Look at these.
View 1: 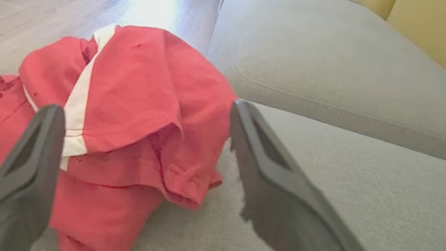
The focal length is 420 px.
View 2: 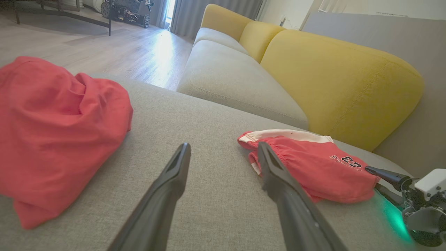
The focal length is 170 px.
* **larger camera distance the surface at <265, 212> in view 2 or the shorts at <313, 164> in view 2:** the shorts at <313, 164> in view 2
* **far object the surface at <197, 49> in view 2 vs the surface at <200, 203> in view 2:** the surface at <197, 49> in view 2
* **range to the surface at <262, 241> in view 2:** 18.6 cm
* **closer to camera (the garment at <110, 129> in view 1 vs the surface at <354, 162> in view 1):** the garment at <110, 129> in view 1
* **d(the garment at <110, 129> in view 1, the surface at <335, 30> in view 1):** 90.5 cm
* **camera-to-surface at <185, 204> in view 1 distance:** 28.8 cm
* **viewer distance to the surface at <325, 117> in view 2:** 71.1 cm
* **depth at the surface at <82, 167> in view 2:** 15.0 cm
